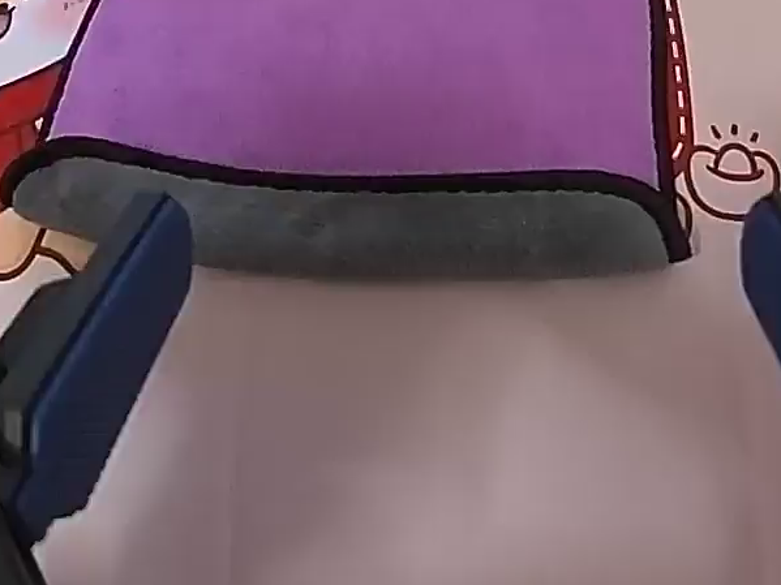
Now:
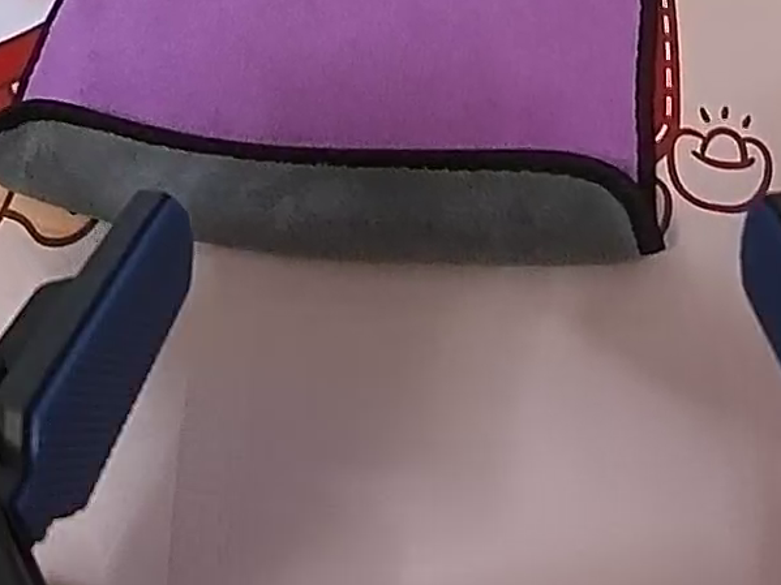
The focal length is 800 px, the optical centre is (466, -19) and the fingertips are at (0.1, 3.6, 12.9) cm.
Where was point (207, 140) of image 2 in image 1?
[243, 171]
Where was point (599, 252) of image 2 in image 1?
[629, 262]
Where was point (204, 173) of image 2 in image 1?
[243, 205]
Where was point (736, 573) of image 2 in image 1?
[736, 566]
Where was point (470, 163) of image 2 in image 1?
[505, 185]
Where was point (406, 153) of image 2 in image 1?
[440, 177]
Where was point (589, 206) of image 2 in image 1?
[617, 220]
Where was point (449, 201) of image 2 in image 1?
[486, 222]
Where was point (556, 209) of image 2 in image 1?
[587, 224]
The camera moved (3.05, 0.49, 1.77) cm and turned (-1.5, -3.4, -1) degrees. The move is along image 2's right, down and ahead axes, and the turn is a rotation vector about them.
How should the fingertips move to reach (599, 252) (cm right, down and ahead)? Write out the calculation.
Match in image 1: (629, 262)
Lens distortion: noticeable, but triangulation still works here
Without the rotation = (629, 262) rotated by (1.5, 3.4, 1) degrees = (673, 246)
Shift in x = 673 − 599 = 74 px
Pixels from centre = 673 − 466 = 207 px
Depth = (focal length × move right − pixels from centre × move ahead) / shift = (800 × 3.05 − 207 × 1.77) / 74 = (2440 − 366.39) / 74 = 2073.61 / 74 = 28.0 cm
Right of the camera ≈ 4.9 cm
Down from the camera ≈ 10.0 cm
From the fingertips = (right, down, depth) − fingertips = (4.9, 10.0, 28.0) − (0.1, 3.6, 12.9) = (4.8, 6.4, 15.1) cm
Between the fingers? no
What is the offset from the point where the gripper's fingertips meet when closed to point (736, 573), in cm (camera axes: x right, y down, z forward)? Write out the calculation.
Match in image 1: (736, 566)
Lens distortion: too large to triangulate
Depth ≈ 21.0 cm
Right of the camera ≈ 9.4 cm
Down from the camera ≈ 20.7 cm
From the fingertips = (right, down, depth) − fingertips = (9.4, 20.7, 21.0) − (0.1, 3.6, 12.9) = (9.3, 17.1, 8.1) cm
Between the fingers? no
